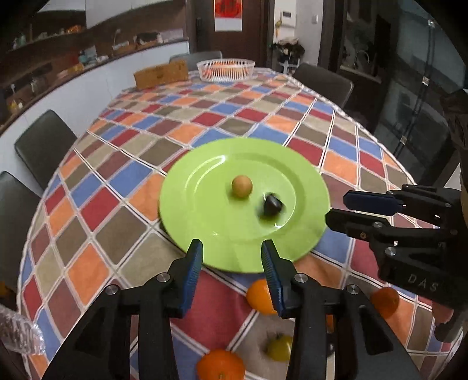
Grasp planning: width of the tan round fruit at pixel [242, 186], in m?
Something like 0.026m.

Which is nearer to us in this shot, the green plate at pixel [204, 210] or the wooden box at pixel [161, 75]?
The green plate is nearer the lens.

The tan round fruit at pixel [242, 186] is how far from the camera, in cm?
Roughly 22.0cm from the viewpoint.

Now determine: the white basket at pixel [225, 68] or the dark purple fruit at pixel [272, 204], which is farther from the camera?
The more distant is the white basket.

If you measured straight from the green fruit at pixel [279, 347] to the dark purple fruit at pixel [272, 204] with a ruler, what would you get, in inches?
They're about 5.9in apart.

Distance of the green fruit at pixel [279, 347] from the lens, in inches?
Depth: 4.3in.

